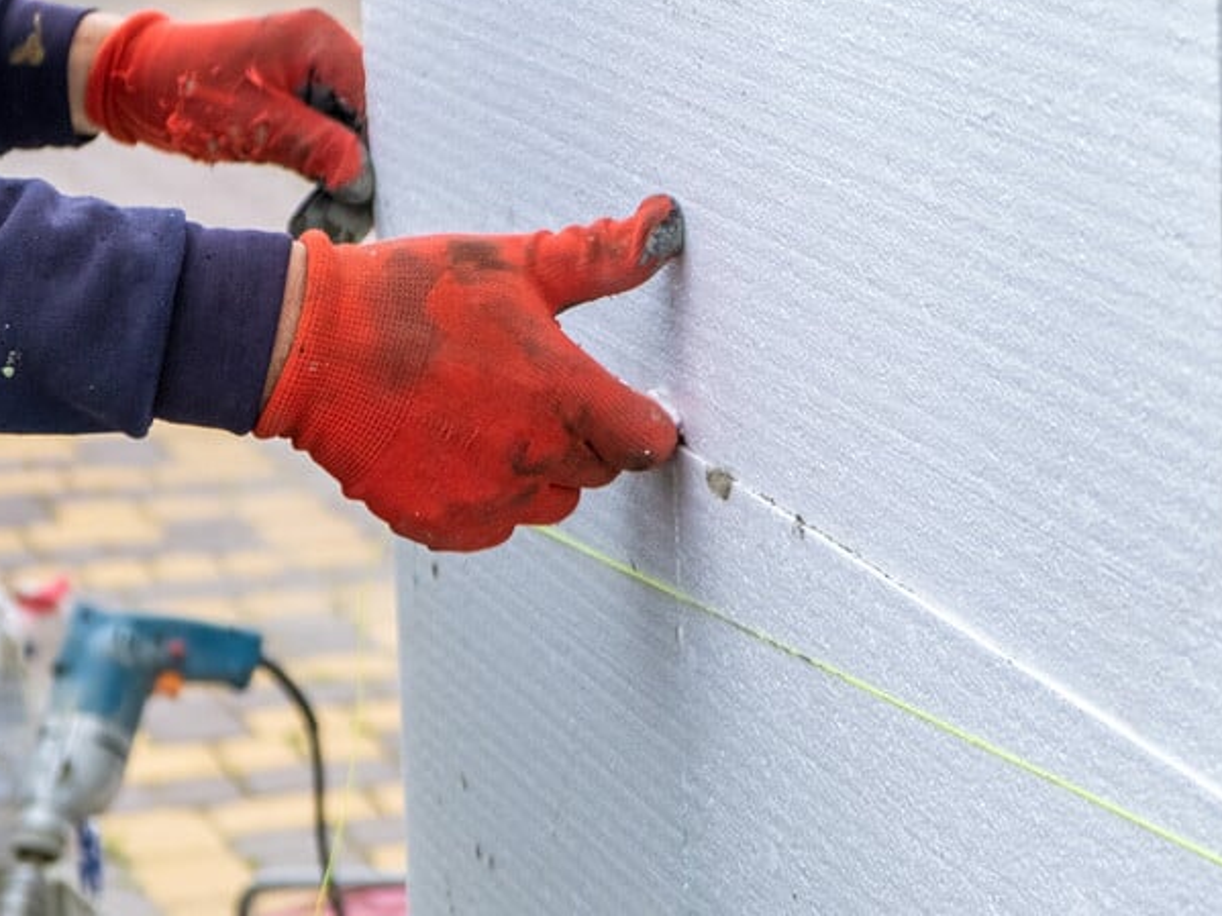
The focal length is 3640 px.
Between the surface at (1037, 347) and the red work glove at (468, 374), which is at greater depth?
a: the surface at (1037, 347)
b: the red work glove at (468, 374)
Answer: b
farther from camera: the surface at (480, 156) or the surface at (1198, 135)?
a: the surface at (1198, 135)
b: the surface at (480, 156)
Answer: b
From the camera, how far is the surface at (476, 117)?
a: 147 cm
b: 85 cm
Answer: a
